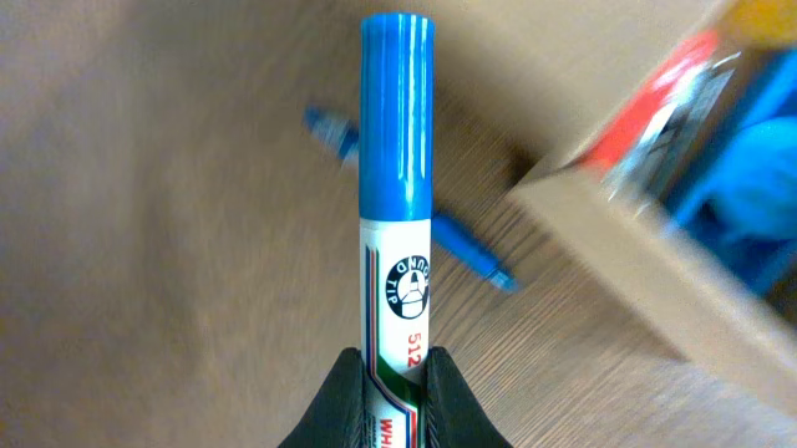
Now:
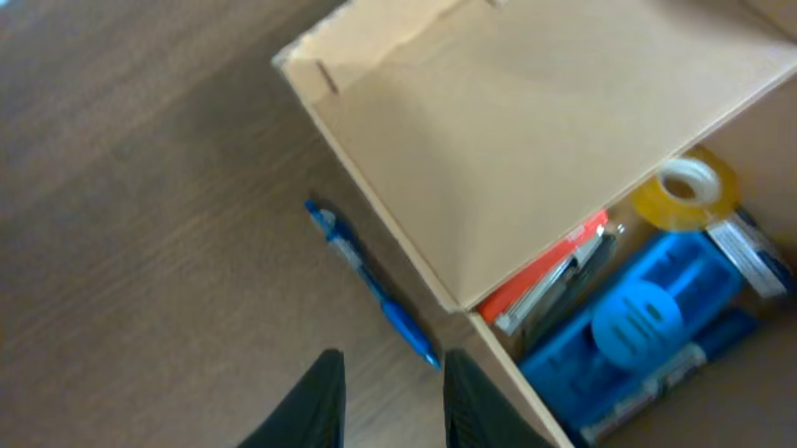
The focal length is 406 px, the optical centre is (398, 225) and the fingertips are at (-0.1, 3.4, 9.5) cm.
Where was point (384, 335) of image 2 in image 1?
[436, 261]
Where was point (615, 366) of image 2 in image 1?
[763, 238]
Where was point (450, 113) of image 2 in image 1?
out of view
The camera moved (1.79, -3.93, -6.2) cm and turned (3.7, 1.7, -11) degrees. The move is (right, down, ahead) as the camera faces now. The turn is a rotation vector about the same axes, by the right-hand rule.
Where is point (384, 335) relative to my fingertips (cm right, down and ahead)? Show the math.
Match in image 1: (436, 261)
Lens distortion: small
Without the rotation = (436, 261) rotated by (-3.7, -1.7, 11) degrees = (414, 293)
Parallax in y = 293 - 335 = -42 px
Pixels from centre = 293 - 225 = 68 px
Depth = (focal length * move down - pixels from centre * move ahead) / parallax = (406 * (-3.93) - 68 * (-6.2)) / (-42) = (-1595.58 - (-421.6)) / (-42) = -1173.98 / (-42) = 28.0 cm
Right of the camera = (x - centre x) * depth / focal length = (384 - 398) * 28.0 / 406 = -1.0 cm
Down from the camera = (y - centre y) * depth / focal length = (335 - 225) * 28.0 / 406 = 7.6 cm
Offset = (right, down, depth) - fingertips = (-1.0, 7.6, 28.0) - (-0.1, 3.4, 9.5) = (-0.9, 4.2, 18.5) cm
Between the fingers? no
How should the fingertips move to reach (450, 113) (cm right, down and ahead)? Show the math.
Match in image 1: out of view, so can't triangulate
Depth by eye: about 20.2 cm
Right of the camera = (x - centre x) * depth / focal length = (450 - 398) * 20.2 / 406 = 2.6 cm
Down from the camera = (y - centre y) * depth / focal length = (113 - 225) * 20.2 / 406 = -5.6 cm
Offset = (right, down, depth) - fingertips = (2.6, -5.6, 20.2) - (-0.1, 3.4, 9.5) = (2.7, -9.0, 10.7) cm
Between the fingers? no
